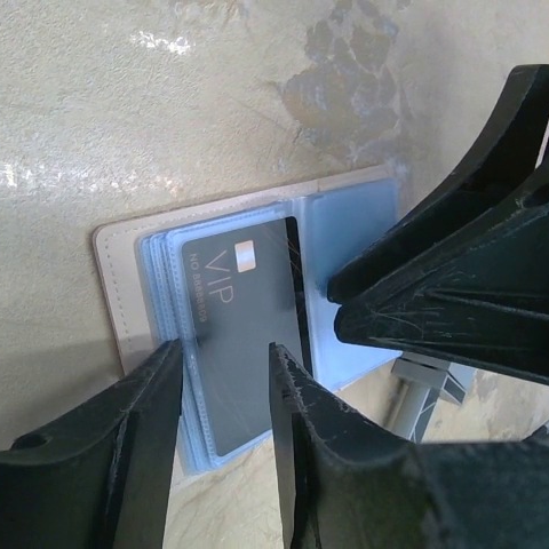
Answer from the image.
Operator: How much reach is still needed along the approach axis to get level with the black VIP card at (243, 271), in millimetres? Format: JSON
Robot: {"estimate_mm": 38}
